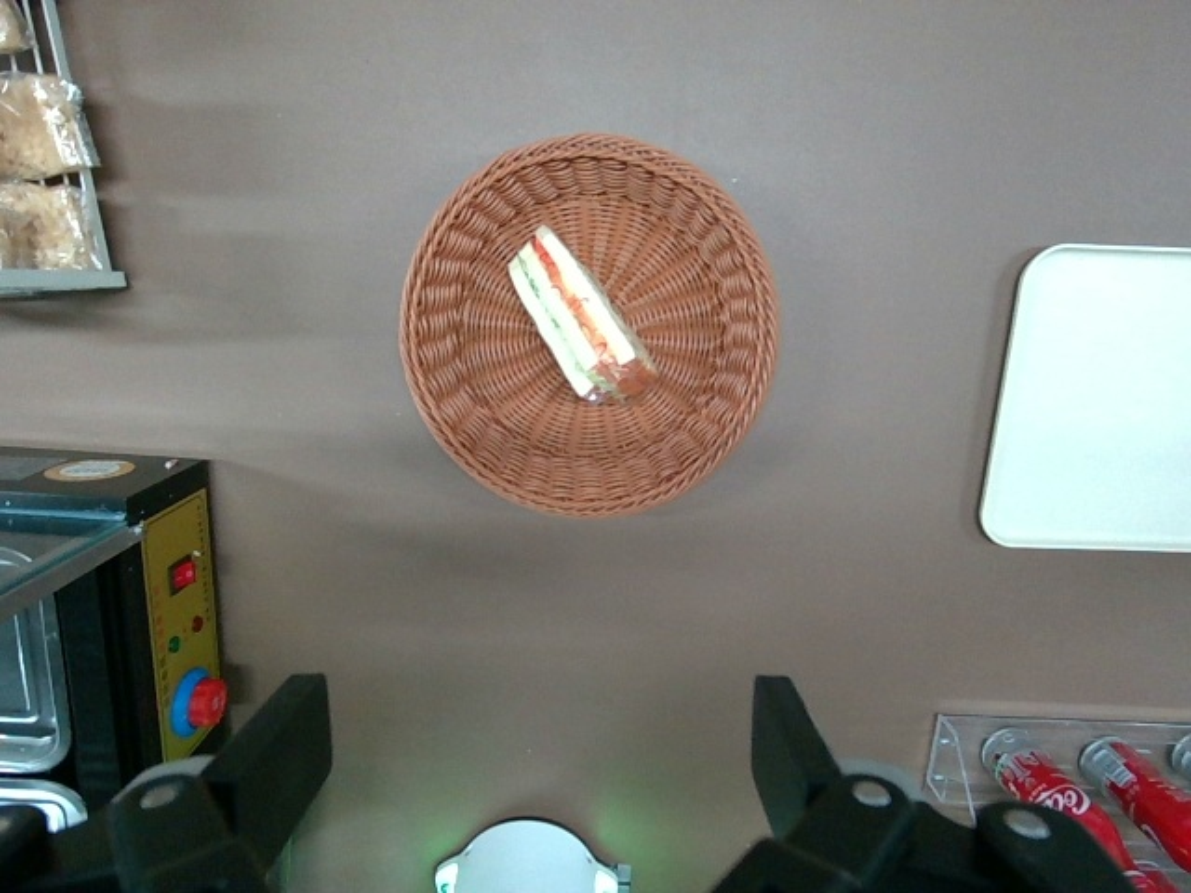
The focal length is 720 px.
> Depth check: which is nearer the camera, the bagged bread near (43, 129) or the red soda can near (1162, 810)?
bagged bread
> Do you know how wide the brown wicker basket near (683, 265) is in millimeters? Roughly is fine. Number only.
292
